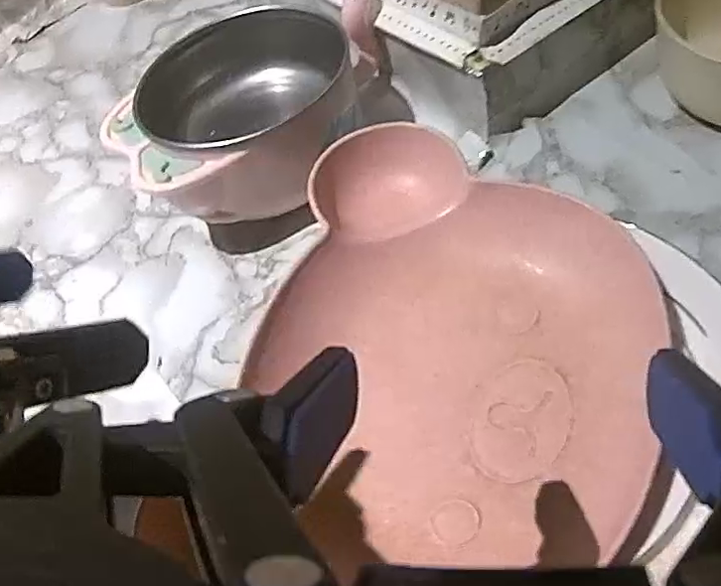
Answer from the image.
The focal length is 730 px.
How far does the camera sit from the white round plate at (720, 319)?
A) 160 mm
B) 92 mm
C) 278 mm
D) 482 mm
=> C) 278 mm
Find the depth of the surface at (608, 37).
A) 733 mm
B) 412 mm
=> B) 412 mm
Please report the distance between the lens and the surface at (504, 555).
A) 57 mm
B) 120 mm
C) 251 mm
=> C) 251 mm
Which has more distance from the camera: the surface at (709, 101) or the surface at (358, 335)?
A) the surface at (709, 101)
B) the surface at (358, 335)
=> A) the surface at (709, 101)
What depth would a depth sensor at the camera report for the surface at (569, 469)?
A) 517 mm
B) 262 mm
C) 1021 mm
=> B) 262 mm
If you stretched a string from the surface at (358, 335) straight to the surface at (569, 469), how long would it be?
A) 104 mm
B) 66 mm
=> A) 104 mm
